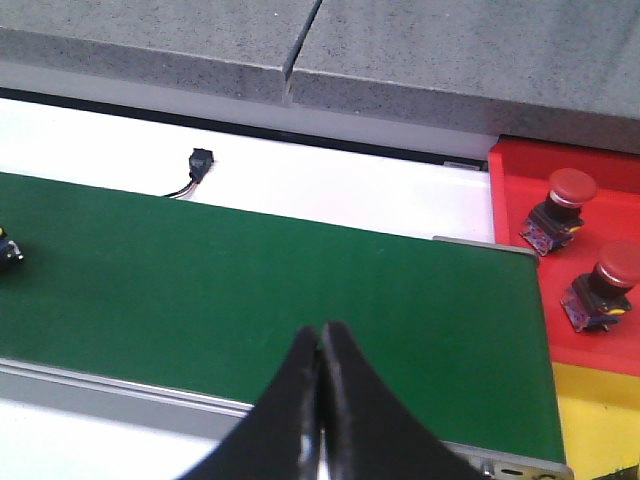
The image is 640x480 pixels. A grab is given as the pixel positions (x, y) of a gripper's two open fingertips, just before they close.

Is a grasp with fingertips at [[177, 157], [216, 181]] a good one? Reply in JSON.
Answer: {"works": true}

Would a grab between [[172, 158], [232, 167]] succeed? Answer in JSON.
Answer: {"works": true}

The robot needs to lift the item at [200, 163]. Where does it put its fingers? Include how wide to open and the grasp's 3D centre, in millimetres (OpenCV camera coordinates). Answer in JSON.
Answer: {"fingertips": [[183, 161], [217, 169]], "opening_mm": 39, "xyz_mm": [-122, -66, 517]}

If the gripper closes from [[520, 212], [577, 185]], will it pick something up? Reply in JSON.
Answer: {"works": true}

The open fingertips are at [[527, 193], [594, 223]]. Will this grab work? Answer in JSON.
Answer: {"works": true}

